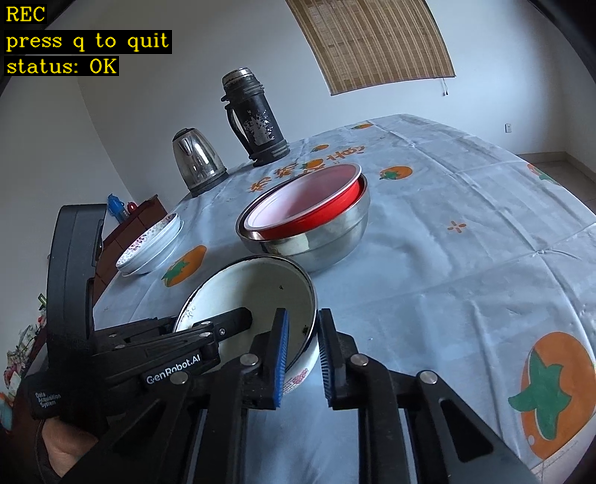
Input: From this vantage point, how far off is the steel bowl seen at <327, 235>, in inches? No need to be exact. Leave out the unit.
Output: 6
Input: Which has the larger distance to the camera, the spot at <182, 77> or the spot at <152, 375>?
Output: spot at <182, 77>
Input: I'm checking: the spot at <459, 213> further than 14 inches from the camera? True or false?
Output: False.
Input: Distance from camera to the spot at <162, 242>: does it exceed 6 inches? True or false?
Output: True.
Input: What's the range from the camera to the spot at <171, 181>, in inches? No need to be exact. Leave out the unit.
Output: 84
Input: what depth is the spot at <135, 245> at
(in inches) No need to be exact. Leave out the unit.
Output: 17
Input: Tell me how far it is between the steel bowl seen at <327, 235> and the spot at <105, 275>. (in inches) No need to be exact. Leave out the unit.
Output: 87
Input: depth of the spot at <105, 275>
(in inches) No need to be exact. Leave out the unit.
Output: 59
